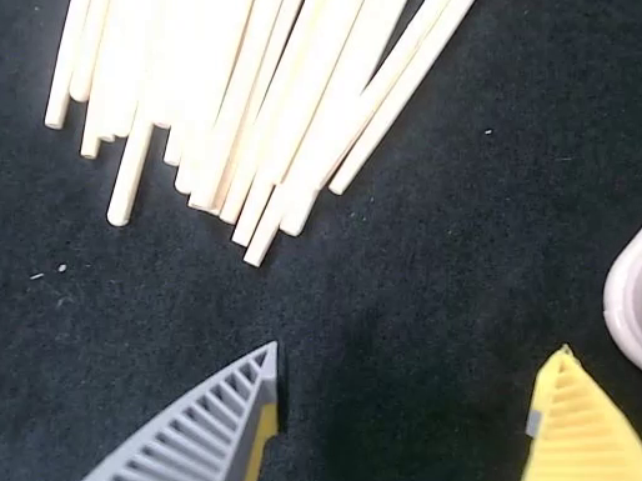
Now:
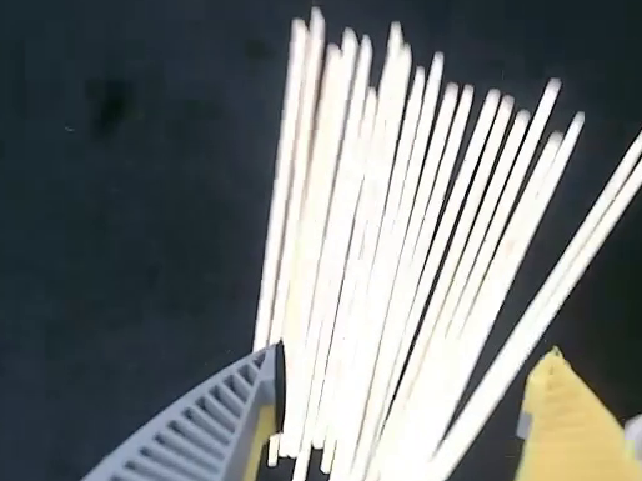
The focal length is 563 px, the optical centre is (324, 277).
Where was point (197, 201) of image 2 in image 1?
out of view
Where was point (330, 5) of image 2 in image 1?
out of view
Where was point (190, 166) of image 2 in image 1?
out of view
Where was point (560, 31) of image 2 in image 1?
out of view
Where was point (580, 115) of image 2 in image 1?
out of view
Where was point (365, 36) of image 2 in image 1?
out of view
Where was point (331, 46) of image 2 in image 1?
out of view
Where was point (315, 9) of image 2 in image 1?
out of view
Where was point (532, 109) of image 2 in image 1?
out of view
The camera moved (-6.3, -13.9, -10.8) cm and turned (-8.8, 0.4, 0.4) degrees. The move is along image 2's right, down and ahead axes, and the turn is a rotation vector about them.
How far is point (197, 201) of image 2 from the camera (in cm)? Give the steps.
In image 1: out of view, so can't triangulate
Depth by eye: about 31.1 cm
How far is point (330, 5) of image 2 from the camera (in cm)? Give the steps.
In image 1: out of view, so can't triangulate
Depth by eye: about 30.6 cm
